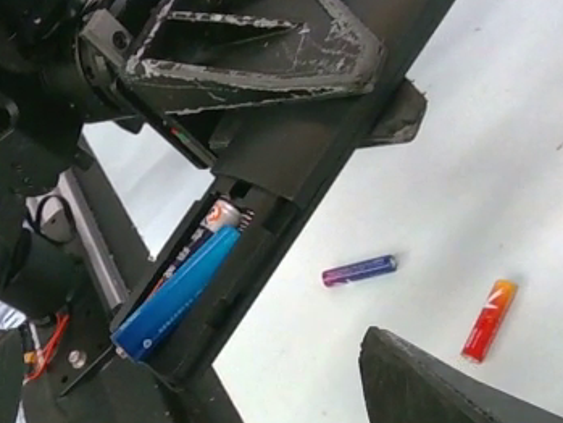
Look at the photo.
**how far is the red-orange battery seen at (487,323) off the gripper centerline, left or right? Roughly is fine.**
Right by 6 inches

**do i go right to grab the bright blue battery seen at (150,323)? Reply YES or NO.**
NO

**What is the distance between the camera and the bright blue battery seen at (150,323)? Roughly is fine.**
6 inches

